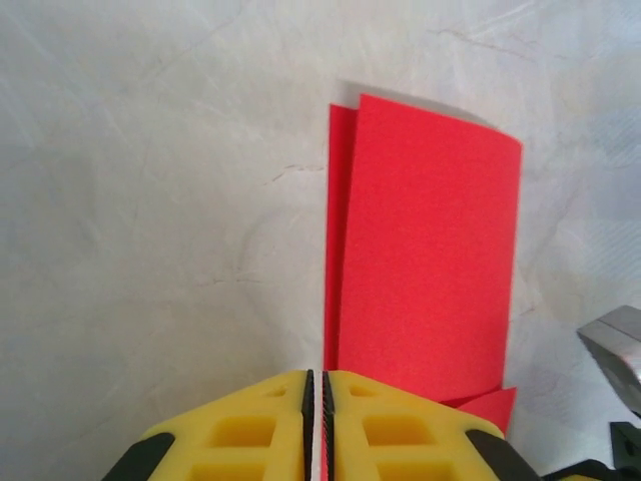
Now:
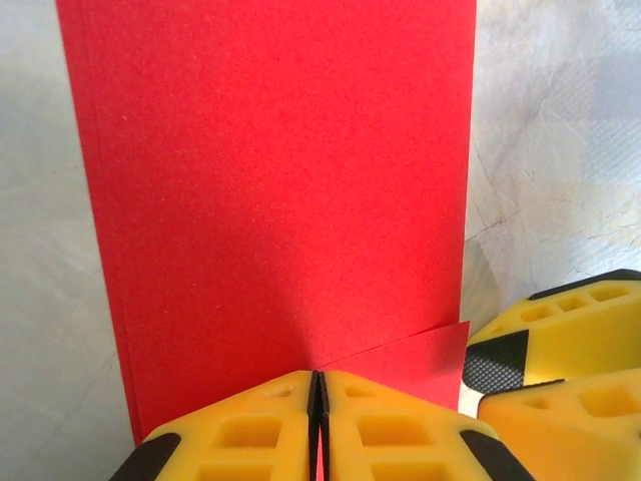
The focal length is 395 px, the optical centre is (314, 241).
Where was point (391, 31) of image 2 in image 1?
[468, 184]
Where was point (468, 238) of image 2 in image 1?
[510, 321]
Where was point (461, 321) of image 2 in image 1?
[506, 387]
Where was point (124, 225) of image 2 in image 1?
[335, 298]
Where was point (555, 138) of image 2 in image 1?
[569, 249]
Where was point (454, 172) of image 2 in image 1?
[502, 272]
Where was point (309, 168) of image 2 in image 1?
[422, 268]
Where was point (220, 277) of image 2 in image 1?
[373, 333]
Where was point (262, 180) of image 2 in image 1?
[399, 275]
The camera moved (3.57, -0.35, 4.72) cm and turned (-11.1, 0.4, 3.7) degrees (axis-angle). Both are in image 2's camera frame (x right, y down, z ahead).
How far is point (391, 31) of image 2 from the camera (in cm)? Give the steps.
Same point in image 1: (468, 184)
Lens distortion: small
Without the rotation = (468, 184) rotated by (11.1, -0.4, -3.7) degrees = (466, 92)
Parallax in x = 466 − 391 = 75 px
Pixels from centre = 466 − 314 = 152 px
Depth = (focal length × move right − pixels from centre × move ahead) / parallax = (395 × 3.57 − 152 × 4.72) / 75 = (1410.15 − 717.44) / 75 = 692.71 / 75 = 9.2 cm
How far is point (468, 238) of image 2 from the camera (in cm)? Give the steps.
Same point in image 1: (510, 321)
Lens distortion: small
Without the rotation = (510, 321) rotated by (11.1, -0.4, -3.7) degrees = (506, 231)
Parallax in x = 506 − 468 = 38 px
Pixels from centre = 506 − 314 = 192 px
Depth = (focal length × move right − pixels from centre × move ahead) / parallax = (395 × 3.57 − 192 × 4.72) / 38 = (1410.15 − 906.24) / 38 = 503.91 / 38 = 13.3 cm
